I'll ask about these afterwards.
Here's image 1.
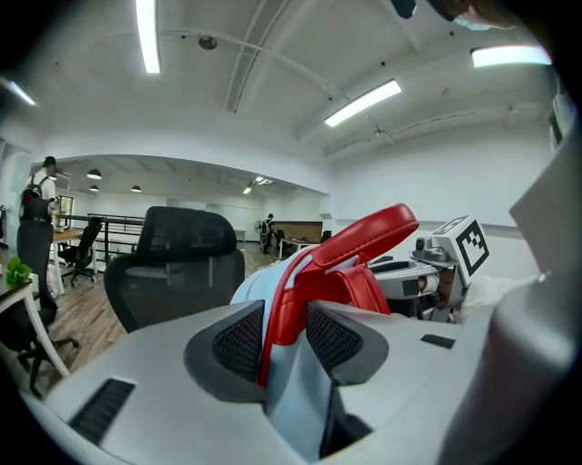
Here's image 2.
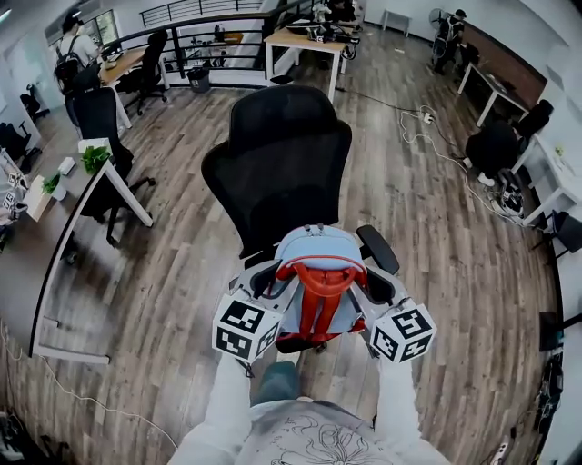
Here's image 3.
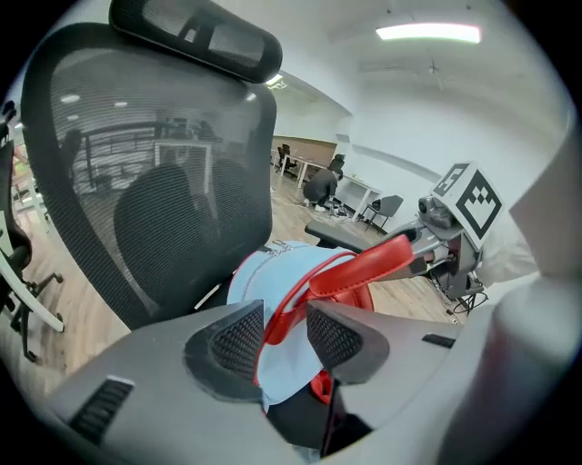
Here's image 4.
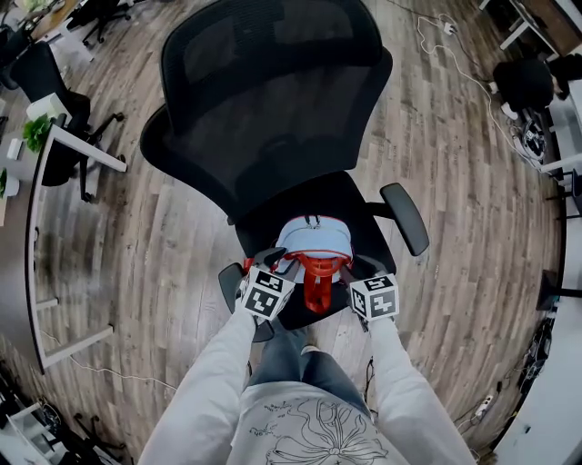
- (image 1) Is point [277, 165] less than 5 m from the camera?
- Yes.
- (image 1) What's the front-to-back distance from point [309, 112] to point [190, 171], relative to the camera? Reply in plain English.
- The camera's distance to point [190, 171] is greater than its distance to point [309, 112] by 2.02 m.
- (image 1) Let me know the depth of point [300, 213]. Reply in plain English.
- Point [300, 213] appears at a camera distance of 4.76 m.
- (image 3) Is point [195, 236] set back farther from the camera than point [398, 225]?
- No.
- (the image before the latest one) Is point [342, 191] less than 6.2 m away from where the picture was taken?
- Yes.
